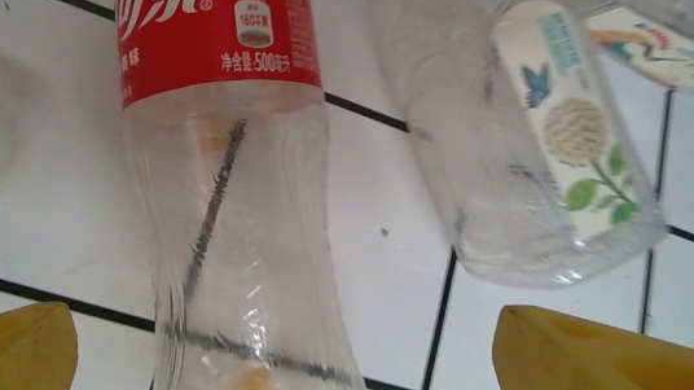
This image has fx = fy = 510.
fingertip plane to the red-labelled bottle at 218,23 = 0.063 m
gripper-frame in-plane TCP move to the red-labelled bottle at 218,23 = 0.017 m left, then 0.041 m up
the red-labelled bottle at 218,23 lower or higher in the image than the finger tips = higher
